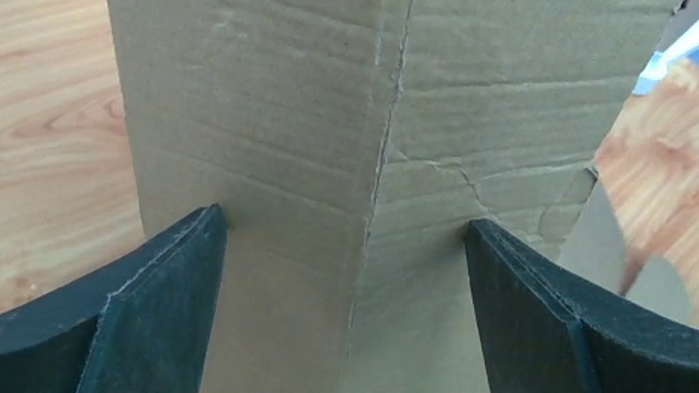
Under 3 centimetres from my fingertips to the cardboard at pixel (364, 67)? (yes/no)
no
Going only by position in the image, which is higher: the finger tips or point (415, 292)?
the finger tips
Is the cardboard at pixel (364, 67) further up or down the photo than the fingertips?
up
